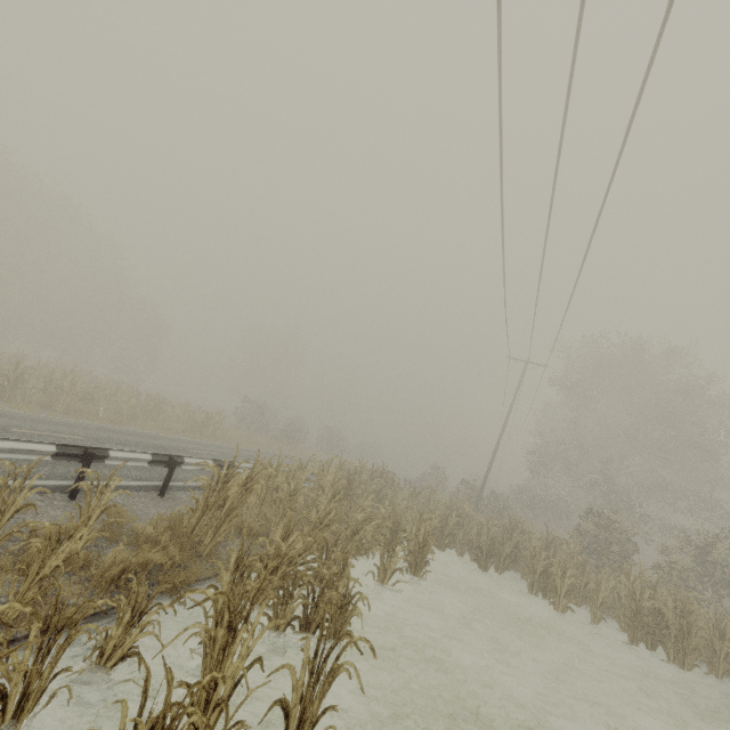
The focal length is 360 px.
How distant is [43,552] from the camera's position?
3.59 meters

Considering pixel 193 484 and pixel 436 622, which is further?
pixel 193 484

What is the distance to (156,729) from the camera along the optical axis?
6.68 ft

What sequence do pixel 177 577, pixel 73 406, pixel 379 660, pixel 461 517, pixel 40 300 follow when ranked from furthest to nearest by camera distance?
pixel 40 300 > pixel 73 406 > pixel 461 517 > pixel 379 660 > pixel 177 577

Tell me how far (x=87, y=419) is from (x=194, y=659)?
1461cm

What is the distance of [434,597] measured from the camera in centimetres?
1003

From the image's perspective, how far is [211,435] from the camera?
23.8 m

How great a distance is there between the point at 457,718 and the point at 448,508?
10.2 m

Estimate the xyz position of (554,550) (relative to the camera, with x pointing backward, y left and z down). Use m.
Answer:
(-11.49, -5.98, 5.84)

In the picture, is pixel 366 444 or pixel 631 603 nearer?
pixel 631 603

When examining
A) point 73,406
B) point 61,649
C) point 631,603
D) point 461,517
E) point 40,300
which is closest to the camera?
point 61,649

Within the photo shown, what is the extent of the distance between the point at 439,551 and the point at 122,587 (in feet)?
36.9

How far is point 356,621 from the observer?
7379 mm

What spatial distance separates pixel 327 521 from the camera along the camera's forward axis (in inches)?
307

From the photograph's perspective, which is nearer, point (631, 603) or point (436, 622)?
point (436, 622)

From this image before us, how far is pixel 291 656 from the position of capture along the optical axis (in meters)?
5.62

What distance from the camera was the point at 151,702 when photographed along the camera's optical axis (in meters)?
4.06

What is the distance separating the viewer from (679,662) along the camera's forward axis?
8922mm

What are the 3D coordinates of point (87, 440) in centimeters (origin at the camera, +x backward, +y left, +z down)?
(-1052, 800, 219)

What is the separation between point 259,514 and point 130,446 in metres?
5.80

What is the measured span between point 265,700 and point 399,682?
2.35 m
